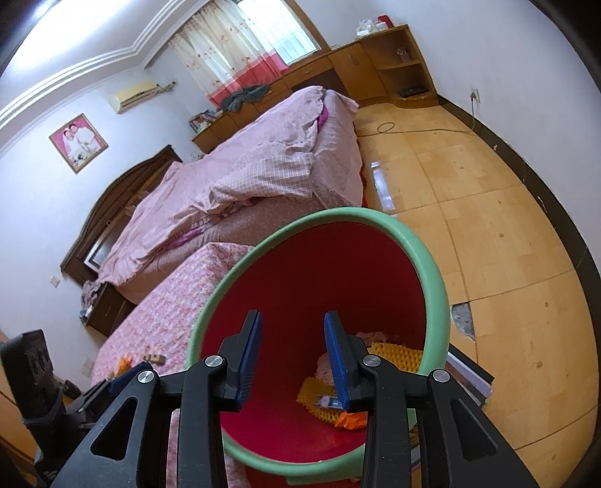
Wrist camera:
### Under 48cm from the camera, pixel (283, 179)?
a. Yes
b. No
b.

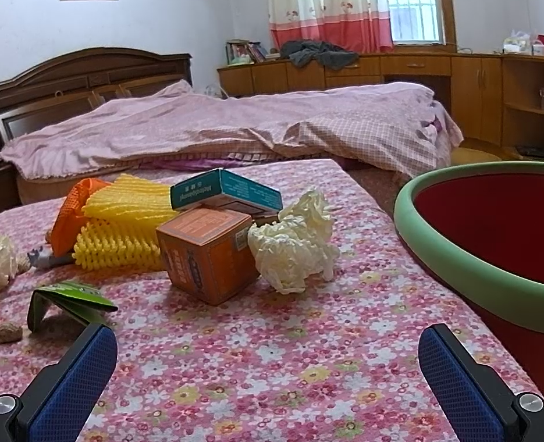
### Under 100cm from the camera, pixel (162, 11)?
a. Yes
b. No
b.

